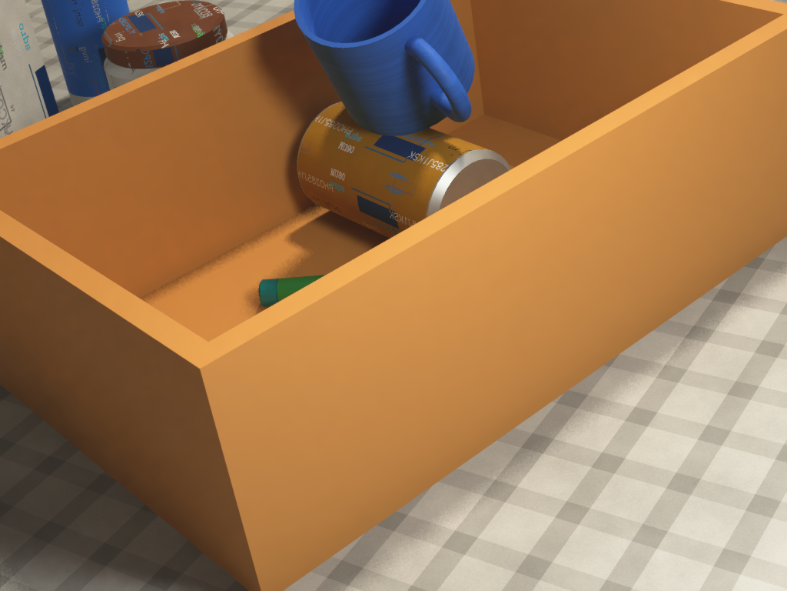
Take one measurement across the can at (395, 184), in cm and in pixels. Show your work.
Actual span ~ 5.9 cm
Edge pixels: (378, 232), (414, 133)
Span in pixels = sqrt((414 - 378)**2 + (232 - 133)**2) = 105 px
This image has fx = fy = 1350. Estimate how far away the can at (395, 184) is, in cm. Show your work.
Depth = focal length * actual span / span in pixels = 1350 * 5.9 / 105 = 75.9 cm
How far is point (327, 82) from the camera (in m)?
0.81
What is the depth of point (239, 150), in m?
0.78
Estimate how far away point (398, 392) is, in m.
0.57
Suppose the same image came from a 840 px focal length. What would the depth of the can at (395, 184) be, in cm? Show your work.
Depth = focal length * actual span / span in pixels = 840 * 5.9 / 105 = 47.2 cm
